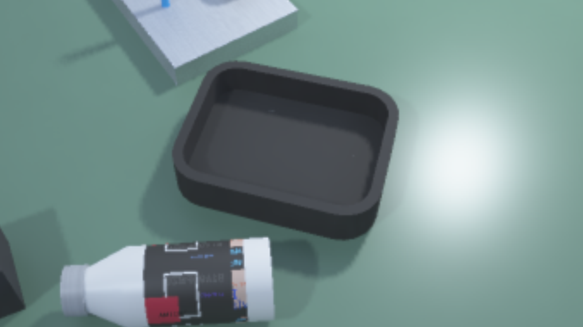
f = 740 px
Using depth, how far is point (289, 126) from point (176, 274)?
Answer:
6.2 in.
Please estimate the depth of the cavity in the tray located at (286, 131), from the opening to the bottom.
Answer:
0.9 in.
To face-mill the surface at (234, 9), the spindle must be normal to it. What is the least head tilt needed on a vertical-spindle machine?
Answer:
0 deg.
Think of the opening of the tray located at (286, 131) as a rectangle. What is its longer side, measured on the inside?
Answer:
4.9 in.
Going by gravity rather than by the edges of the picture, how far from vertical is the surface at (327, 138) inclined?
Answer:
90 deg.
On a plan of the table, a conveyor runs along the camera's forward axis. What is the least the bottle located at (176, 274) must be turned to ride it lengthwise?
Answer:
83 deg.
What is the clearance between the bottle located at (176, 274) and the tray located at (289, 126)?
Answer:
1.1 in.
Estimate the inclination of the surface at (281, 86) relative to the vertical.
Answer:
1 deg.
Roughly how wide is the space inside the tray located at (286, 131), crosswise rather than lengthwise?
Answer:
3.7 in.
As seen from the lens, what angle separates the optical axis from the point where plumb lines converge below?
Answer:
35 deg.
